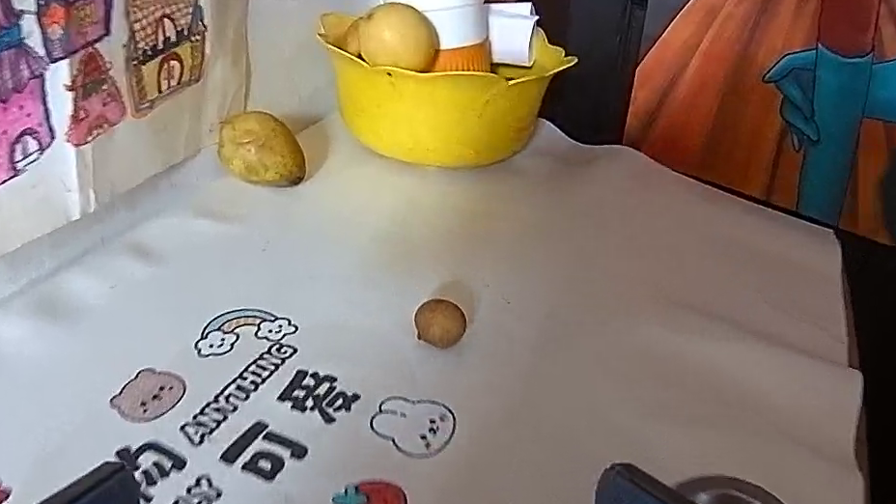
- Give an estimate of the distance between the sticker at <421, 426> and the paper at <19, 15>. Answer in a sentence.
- It's about 30.9cm.
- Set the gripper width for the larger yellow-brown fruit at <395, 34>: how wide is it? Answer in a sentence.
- I'd put it at 6.5cm.
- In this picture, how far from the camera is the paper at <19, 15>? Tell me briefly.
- 34.1cm or so.
